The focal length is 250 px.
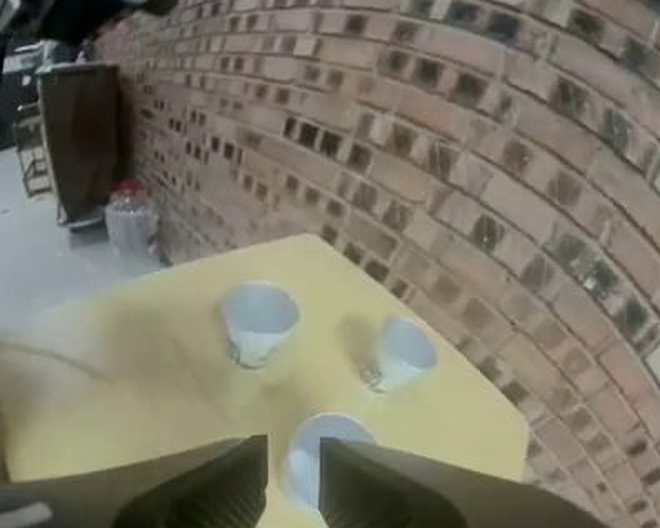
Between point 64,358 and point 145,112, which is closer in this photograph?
point 64,358

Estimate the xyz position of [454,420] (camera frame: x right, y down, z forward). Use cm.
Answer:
(18.9, 21.7, 30.9)

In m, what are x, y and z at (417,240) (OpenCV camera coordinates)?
(0.157, -0.044, 0.455)

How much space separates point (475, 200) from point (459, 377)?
288 mm

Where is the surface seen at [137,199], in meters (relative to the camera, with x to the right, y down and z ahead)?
(-0.914, -0.357, 1.029)

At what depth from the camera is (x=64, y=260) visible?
3.406 ft

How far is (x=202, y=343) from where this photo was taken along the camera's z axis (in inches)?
10.42

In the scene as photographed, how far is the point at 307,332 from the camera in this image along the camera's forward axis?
34.4 centimetres

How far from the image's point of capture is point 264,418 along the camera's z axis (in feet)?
0.725

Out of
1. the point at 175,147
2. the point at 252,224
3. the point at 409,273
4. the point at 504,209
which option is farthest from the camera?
the point at 175,147

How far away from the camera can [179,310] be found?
289 millimetres

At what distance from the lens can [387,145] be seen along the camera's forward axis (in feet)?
1.457

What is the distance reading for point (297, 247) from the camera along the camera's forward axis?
1.707ft

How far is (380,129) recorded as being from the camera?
1.451 ft

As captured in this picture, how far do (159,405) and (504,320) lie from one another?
1.668 ft

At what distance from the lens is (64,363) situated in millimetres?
169

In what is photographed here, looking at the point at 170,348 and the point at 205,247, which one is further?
the point at 205,247

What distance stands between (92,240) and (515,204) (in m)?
2.009

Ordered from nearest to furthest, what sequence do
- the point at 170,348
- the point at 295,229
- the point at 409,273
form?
the point at 170,348 < the point at 409,273 < the point at 295,229

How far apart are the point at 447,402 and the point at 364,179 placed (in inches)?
16.19

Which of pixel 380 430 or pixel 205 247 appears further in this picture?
pixel 205 247

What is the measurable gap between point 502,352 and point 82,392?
606 mm

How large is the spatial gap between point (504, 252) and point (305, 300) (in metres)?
0.324
